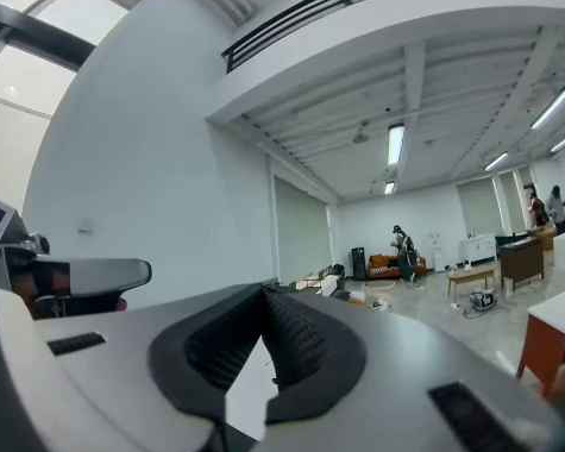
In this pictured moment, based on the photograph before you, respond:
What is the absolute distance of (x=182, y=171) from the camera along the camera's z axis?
4.052 feet

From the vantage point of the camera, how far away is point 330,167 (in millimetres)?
3547

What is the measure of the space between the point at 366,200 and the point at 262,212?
16.110 feet

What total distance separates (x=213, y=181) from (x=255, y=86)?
0.91m

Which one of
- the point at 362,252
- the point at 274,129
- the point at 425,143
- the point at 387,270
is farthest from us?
the point at 362,252

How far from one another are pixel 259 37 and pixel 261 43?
17.4cm

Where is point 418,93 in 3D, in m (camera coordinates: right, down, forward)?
(1.457, -1.279, 1.317)

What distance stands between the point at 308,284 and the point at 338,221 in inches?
139.31

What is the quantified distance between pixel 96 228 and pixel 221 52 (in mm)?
2595

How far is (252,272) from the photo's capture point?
1.91 m

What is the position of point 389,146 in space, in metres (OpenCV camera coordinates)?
(1.491, -1.019, 2.128)

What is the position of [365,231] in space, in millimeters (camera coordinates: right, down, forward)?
(2781, 232, 5848)

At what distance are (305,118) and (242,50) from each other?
1209 mm

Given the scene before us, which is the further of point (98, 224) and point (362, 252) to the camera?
point (362, 252)

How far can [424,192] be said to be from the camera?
16.509 feet

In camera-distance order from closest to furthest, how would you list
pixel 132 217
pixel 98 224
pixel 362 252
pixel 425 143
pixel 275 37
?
pixel 98 224 < pixel 132 217 < pixel 275 37 < pixel 425 143 < pixel 362 252

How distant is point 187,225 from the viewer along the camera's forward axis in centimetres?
126.3

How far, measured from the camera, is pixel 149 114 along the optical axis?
37.41 inches

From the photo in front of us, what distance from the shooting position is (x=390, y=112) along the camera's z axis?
1835 mm

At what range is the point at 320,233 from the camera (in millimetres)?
4737

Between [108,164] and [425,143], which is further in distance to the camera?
[425,143]

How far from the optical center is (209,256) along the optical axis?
4.702 feet

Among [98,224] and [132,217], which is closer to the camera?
[98,224]
